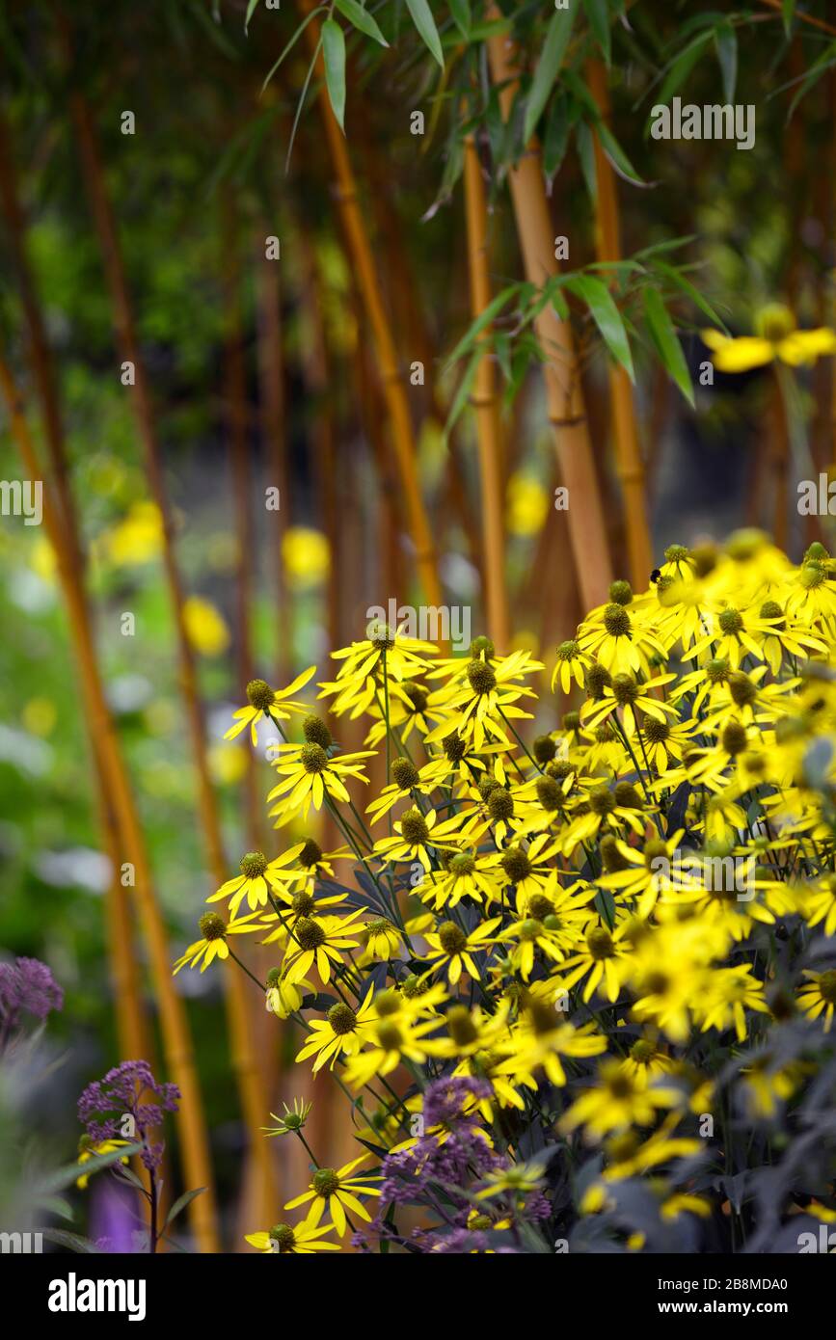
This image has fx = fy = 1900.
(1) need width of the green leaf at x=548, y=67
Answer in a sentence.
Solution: Edge to edge, the green leaf at x=548, y=67 spans 0.02 m.
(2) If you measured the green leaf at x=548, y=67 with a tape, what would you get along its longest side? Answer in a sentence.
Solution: The longest visible dimension of the green leaf at x=548, y=67 is 0.13 m.
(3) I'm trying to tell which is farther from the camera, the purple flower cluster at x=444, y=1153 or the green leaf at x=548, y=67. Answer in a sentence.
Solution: Of the purple flower cluster at x=444, y=1153 and the green leaf at x=548, y=67, the more distant from the viewpoint is the green leaf.
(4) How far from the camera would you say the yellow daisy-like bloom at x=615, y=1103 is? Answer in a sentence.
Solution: The depth of the yellow daisy-like bloom at x=615, y=1103 is 1.24 m.
